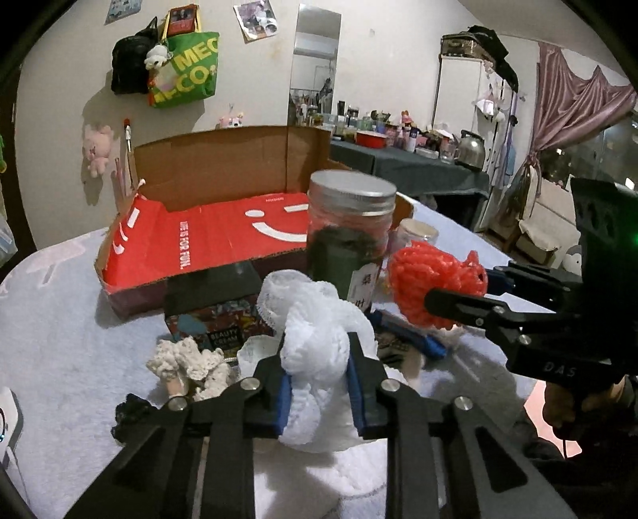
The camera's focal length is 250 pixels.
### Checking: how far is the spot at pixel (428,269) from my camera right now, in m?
0.150m

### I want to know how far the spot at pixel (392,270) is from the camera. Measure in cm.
17.3cm

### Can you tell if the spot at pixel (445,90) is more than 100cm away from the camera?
Yes

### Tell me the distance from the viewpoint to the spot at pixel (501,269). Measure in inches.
5.9in

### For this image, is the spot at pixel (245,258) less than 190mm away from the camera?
No

